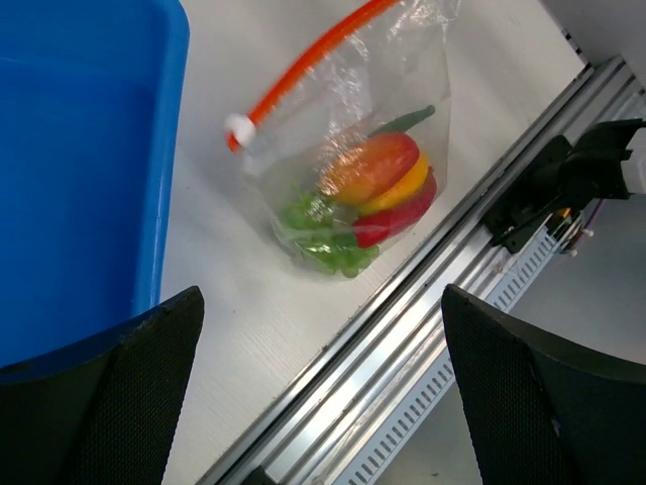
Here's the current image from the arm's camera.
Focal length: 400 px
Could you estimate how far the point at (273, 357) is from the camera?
It's 17.4 inches away.
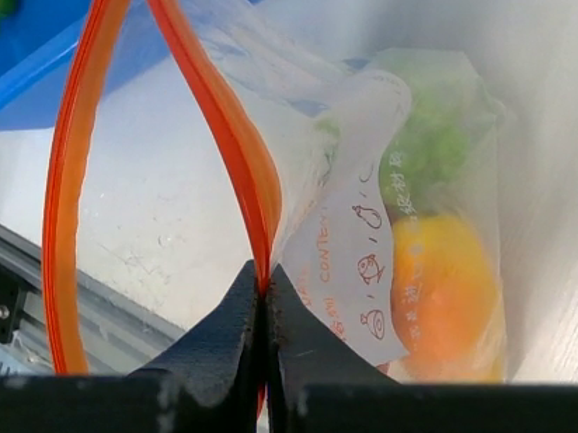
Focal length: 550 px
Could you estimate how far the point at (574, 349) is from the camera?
It's 12.7 inches away.
